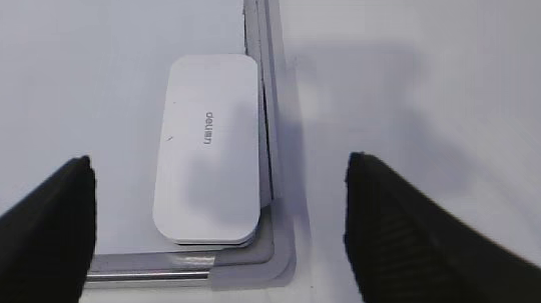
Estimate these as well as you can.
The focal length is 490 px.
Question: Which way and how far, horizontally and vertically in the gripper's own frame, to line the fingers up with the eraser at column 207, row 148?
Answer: left 0.4 centimetres, then down 8.6 centimetres

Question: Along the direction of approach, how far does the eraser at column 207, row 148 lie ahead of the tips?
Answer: 15.6 centimetres

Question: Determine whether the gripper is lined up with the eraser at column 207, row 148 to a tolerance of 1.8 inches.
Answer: no

